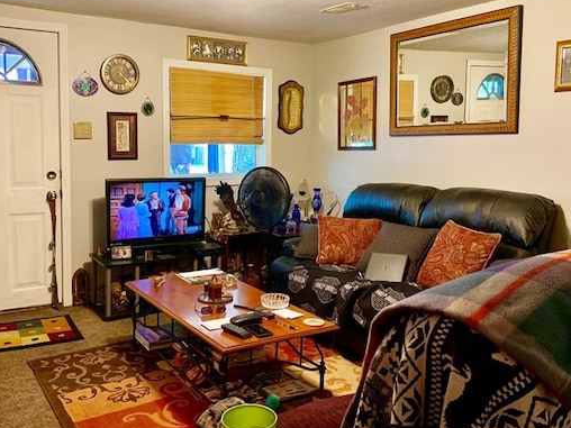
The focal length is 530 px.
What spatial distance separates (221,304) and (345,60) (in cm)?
307

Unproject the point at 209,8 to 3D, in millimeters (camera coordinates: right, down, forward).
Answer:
(-573, -1554, 3930)

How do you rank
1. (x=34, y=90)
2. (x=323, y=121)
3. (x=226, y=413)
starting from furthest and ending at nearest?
(x=323, y=121) → (x=34, y=90) → (x=226, y=413)

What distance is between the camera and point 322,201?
5400mm

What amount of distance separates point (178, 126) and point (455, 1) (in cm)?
250

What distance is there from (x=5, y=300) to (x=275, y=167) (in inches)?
107

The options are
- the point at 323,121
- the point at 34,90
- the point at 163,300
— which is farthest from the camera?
the point at 323,121

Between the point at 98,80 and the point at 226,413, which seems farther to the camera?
the point at 98,80

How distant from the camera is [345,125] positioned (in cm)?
509

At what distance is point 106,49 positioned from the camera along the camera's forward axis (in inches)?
170

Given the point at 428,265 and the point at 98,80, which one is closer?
the point at 428,265

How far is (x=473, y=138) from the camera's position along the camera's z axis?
3.93m

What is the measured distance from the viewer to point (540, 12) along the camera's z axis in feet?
11.3

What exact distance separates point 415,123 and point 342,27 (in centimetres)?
108

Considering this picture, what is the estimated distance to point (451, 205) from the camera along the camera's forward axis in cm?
366

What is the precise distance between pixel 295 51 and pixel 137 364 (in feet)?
11.5

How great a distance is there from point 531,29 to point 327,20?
1.56 metres

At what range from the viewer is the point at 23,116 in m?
4.02

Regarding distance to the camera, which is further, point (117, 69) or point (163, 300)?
point (117, 69)

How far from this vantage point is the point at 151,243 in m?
4.31

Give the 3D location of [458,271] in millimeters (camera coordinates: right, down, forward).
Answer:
(1035, 343, 3230)

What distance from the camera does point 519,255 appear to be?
10.3 ft

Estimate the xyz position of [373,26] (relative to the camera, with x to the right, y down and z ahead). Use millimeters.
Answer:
(760, -1619, 4545)
